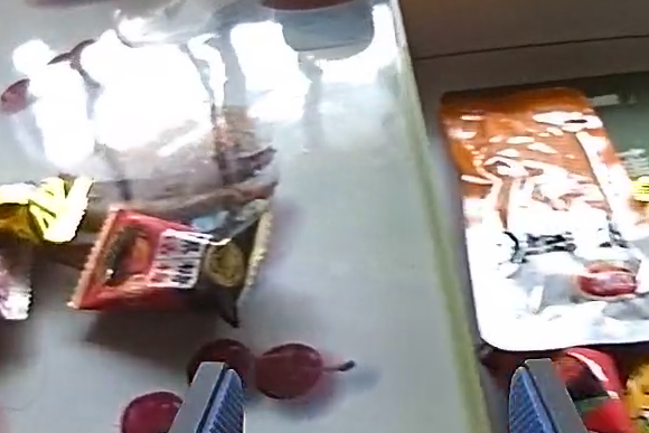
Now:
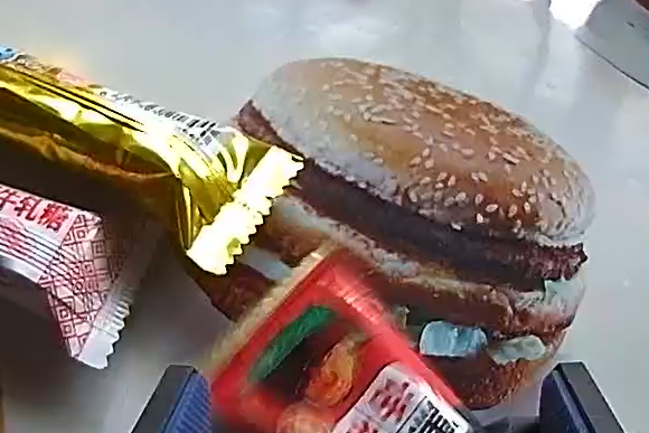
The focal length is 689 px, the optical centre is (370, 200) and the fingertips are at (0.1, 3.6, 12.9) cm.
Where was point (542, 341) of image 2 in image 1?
[263, 199]
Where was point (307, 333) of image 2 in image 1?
[121, 246]
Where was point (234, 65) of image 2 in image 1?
[45, 159]
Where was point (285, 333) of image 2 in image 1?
[111, 252]
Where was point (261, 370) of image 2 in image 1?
[106, 278]
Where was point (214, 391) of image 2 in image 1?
[84, 299]
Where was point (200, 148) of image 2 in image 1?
[36, 190]
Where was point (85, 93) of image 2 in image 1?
out of view
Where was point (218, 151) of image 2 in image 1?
[47, 189]
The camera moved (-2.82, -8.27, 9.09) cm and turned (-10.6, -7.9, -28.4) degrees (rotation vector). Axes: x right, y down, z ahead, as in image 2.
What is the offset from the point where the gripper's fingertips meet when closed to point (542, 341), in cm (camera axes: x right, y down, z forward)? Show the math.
In image 1: (263, 199)
Lens distortion: small
With the camera's turn undone = (263, 199) rotated by (10.6, 7.9, 28.4) degrees = (399, 47)
Shift in y = 47 - 341 = -294 px
Pixels from centre = 47 - 200 = -153 px
Depth = (focal length × move down - pixels from centre × move ahead) / shift = (689 × (-8.27) - (-153) × 9.09) / (-294) = (-5698.03 - (-1390.77)) / (-294) = -4307.26 / (-294) = 14.7 cm
Right of the camera ≈ 3.8 cm
Down from the camera ≈ 3.1 cm
Offset = (right, down, depth) - fingertips = (3.8, 3.1, 14.7) - (0.1, 3.6, 12.9) = (3.7, -0.5, 1.8) cm
If I closed now, would that point be between the fingertips? no
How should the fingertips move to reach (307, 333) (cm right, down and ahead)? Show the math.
In image 1: (121, 246)
Lens distortion: small
With the camera's turn undone = (121, 246) rotated by (10.6, 7.9, 28.4) degrees = (255, 24)
Shift in y = 24 - 333 = -309 px
Pixels from centre = 24 - 200 = -176 px
Depth = (focal length × move down - pixels from centre × move ahead) / shift = (689 × (-8.27) - (-176) × 9.09) / (-309) = (-5698.03 - (-1599.84)) / (-309) = -4098.19 / (-309) = 13.3 cm
Right of the camera = (x - centre x) × depth / focal length = (307 - 370) × 13.3 / 689 = -1.2 cm
Down from the camera = (y - centre y) × depth / focal length = (333 - 200) × 13.3 / 689 = 2.6 cm
Offset = (right, down, depth) - fingertips = (-1.2, 2.6, 13.3) - (0.1, 3.6, 12.9) = (-1.3, -1.0, 0.4) cm
If I closed now, would that point be between the fingertips? maybe
